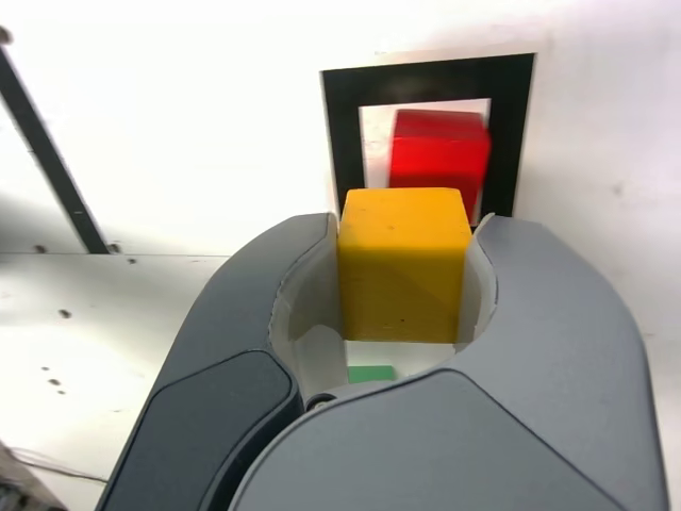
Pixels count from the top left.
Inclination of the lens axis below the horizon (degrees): 54°
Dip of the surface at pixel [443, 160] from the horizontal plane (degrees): 1°
